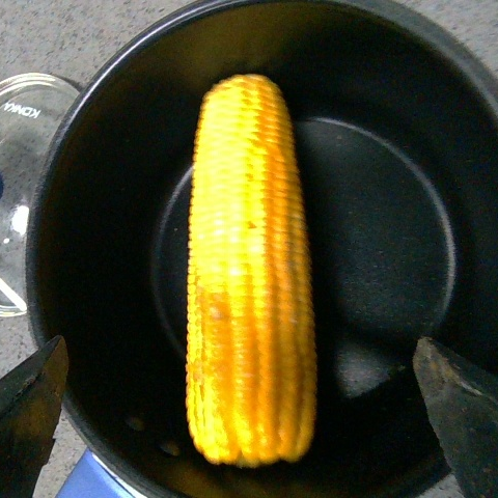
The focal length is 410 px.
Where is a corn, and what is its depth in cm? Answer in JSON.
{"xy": [251, 379], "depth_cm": 15.0}
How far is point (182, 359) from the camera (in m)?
0.21
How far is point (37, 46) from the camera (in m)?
0.30
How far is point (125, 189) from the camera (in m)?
0.20
